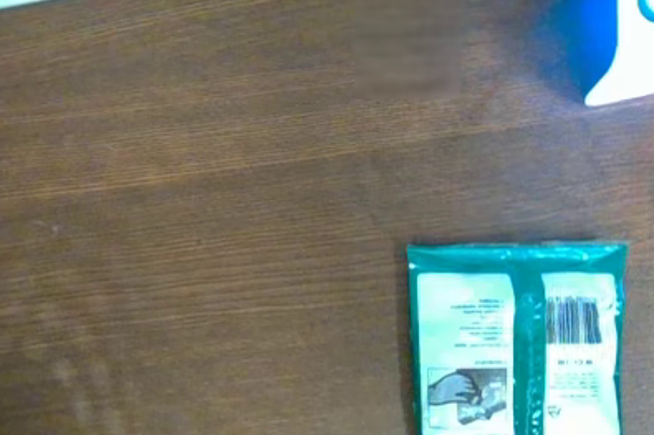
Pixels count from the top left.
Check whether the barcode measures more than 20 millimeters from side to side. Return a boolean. true
